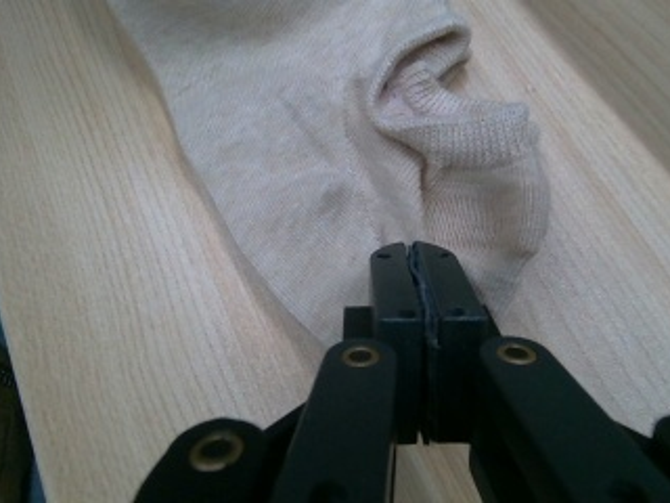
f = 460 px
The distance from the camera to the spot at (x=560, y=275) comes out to 4.4 inches.
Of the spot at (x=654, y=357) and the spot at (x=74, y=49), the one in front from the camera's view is the spot at (x=654, y=357).
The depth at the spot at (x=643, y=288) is 4.2 inches.
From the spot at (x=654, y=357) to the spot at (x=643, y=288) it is 0.7 inches.
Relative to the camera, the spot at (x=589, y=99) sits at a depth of 4.9 inches.
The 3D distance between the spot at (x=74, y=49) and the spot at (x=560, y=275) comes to 6.5 inches.
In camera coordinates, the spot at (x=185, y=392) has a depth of 4.5 inches.
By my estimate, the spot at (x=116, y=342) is 4.8 inches from the camera.
